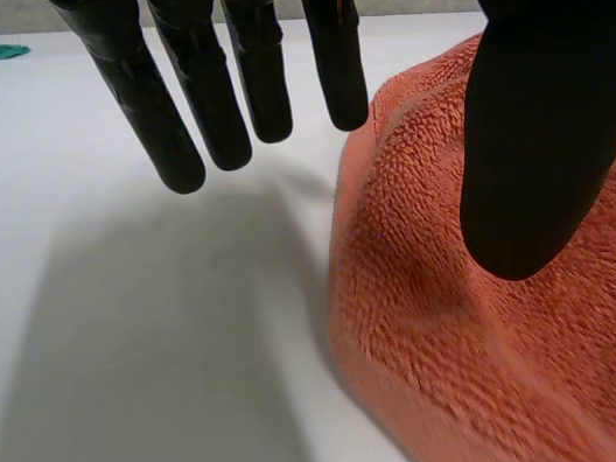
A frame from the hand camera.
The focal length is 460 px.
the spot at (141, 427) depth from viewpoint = 112 millimetres
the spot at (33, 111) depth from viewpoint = 284 millimetres
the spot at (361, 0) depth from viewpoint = 640 millimetres
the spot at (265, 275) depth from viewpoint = 160 millimetres
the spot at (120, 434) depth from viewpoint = 111 millimetres
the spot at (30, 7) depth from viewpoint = 527 millimetres
